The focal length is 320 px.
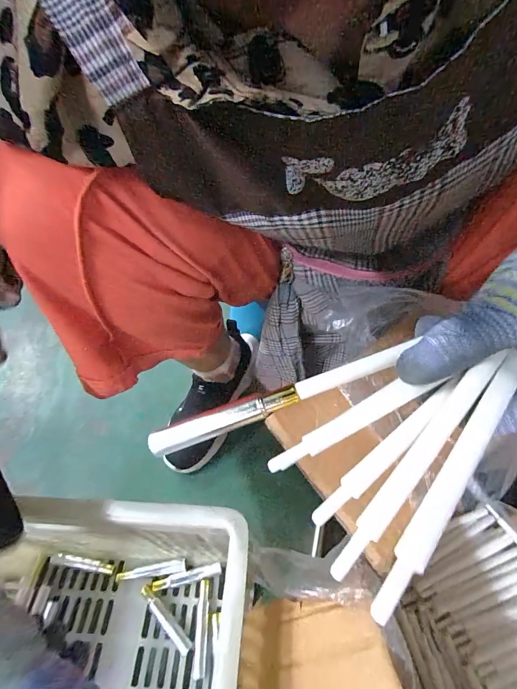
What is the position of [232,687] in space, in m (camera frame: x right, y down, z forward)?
(-0.015, 0.194, 0.181)

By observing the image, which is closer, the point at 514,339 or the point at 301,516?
the point at 514,339

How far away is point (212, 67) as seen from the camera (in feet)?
0.434

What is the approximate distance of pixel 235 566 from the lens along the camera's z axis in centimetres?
21.5

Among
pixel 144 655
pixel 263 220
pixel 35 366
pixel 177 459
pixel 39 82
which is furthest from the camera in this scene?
pixel 35 366

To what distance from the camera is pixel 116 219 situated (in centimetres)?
18.3

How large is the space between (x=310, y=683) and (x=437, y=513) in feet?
0.575

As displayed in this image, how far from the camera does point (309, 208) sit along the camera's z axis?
189mm

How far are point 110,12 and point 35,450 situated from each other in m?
0.623

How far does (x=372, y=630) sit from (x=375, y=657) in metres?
0.012

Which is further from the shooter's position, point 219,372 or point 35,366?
point 35,366

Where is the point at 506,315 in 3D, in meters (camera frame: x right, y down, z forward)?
(0.111, -0.013, 0.144)

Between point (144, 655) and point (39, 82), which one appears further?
point (144, 655)

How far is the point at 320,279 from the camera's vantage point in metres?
0.343

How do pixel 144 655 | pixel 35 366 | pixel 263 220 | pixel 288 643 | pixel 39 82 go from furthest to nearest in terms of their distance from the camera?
1. pixel 35 366
2. pixel 144 655
3. pixel 288 643
4. pixel 263 220
5. pixel 39 82

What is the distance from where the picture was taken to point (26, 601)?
1.354ft

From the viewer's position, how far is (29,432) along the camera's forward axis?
577mm

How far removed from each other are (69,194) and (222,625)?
26.9cm

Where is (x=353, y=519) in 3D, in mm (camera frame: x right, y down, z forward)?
(65, 121, 221)

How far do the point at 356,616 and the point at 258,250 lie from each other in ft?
0.926

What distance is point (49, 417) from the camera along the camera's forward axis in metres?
0.598

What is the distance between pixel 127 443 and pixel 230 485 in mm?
196

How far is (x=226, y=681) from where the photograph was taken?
183 millimetres
